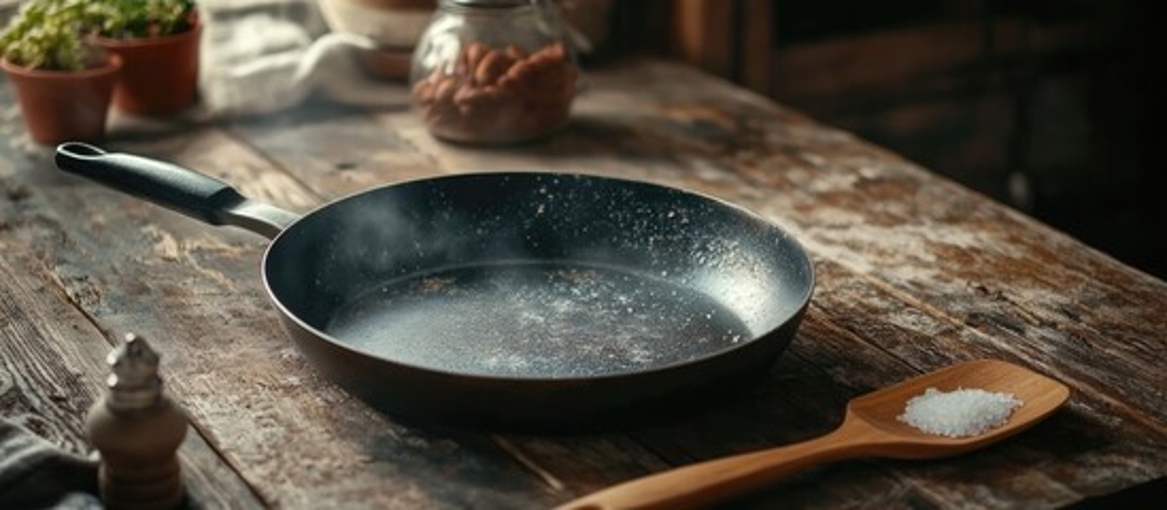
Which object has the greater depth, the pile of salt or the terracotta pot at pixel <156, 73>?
terracotta pot
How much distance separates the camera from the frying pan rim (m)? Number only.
1.24
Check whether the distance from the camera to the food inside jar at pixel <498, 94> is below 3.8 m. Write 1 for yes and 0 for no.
1
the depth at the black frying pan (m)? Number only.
1.45
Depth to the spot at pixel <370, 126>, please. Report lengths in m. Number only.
1.78
